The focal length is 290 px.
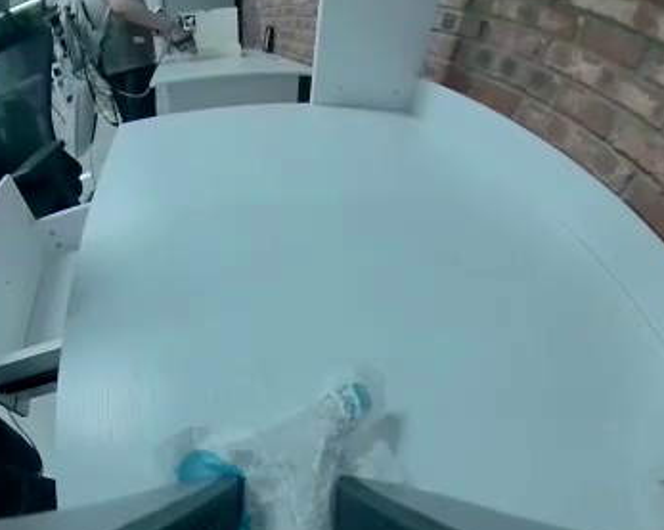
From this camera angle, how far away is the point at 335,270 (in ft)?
0.716

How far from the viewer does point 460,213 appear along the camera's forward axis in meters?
0.324

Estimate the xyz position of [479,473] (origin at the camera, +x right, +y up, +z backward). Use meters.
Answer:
(0.085, -0.107, -0.124)

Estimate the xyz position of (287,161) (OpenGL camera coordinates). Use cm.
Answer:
(-5.0, 12.6, -34.8)

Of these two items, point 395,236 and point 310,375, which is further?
point 395,236

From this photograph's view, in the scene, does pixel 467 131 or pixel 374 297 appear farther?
pixel 467 131

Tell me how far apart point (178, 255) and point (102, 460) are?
0.503ft

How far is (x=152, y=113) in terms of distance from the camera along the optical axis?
134.2 cm

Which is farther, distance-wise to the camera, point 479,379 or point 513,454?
point 479,379

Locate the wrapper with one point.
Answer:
[310,437]

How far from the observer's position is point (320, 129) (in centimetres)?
45.7

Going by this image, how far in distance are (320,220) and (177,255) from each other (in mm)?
126

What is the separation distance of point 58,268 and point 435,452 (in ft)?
2.164

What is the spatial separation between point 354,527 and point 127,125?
0.617m

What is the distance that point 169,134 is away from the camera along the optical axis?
39.4 cm

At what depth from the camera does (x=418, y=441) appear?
133 millimetres

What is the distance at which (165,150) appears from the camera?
0.350 meters

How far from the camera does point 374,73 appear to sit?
568mm
